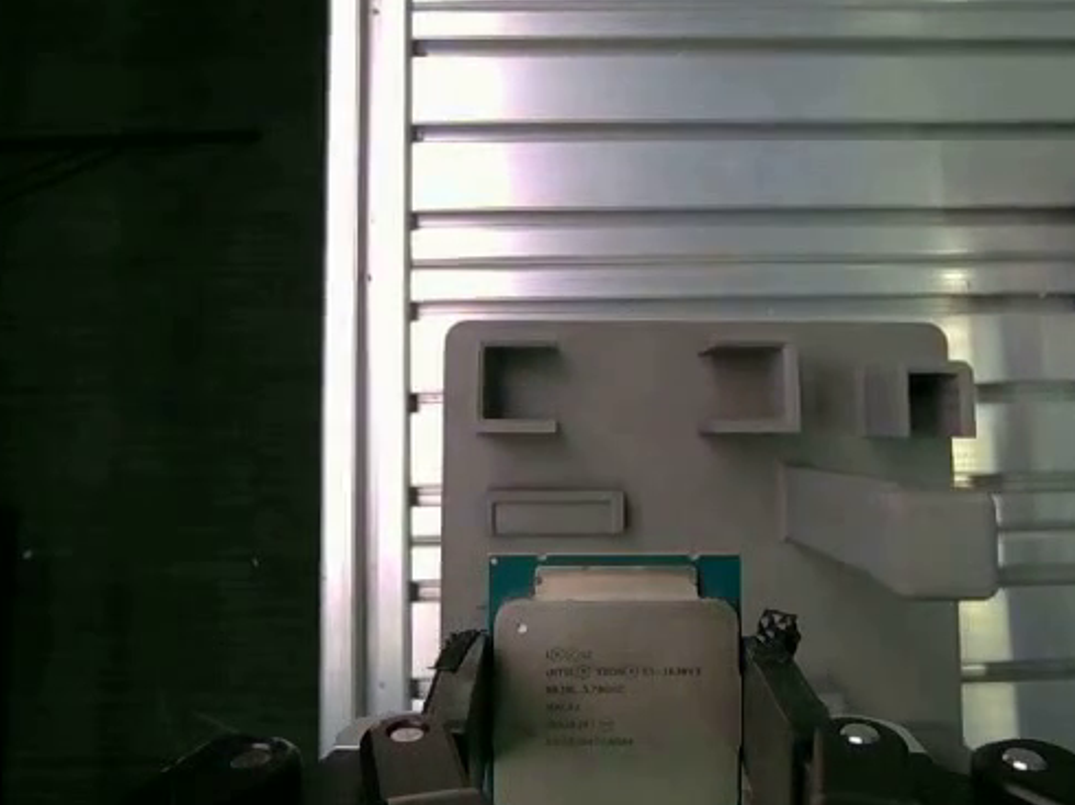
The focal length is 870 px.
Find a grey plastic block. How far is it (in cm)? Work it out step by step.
Position in the image: (922, 540)
Edge pixels: (882, 584), (895, 482)
Size in the image = √((895 − 882)² + (584 − 482)²) = 103 px
Physical size ≈ 2.8 cm
Depth = focal length × physical size ÷ size in the image = 870 × 2.8 ÷ 103 = 23.7 cm
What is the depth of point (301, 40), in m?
1.24
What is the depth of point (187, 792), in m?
0.10
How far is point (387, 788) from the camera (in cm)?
9.6
